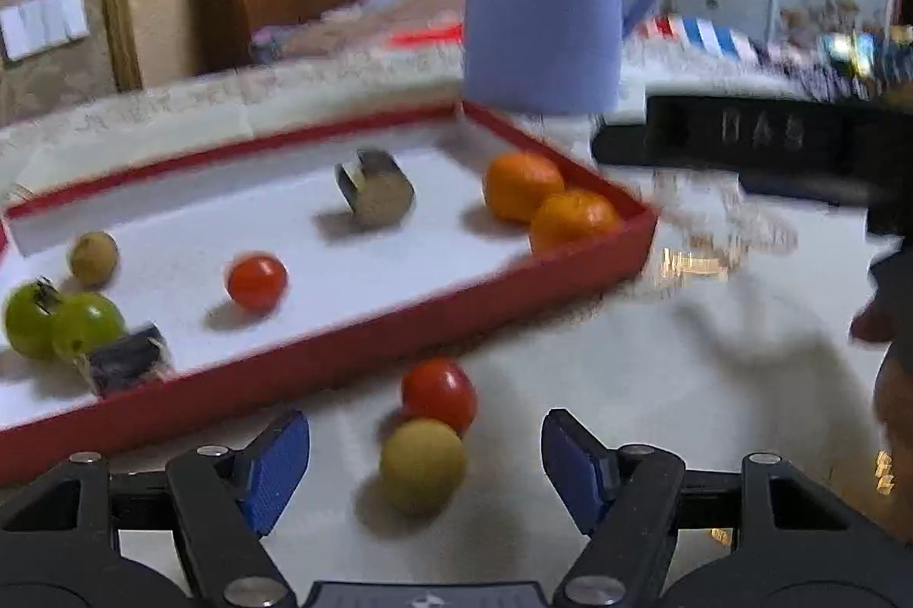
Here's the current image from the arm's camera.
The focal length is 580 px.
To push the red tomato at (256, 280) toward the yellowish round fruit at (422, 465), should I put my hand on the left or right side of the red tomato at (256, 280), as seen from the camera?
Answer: left
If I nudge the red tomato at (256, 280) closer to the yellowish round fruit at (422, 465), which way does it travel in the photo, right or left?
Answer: right
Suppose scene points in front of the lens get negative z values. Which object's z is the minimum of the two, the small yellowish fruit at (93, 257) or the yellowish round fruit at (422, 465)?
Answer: the small yellowish fruit
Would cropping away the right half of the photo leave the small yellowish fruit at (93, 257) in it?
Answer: yes
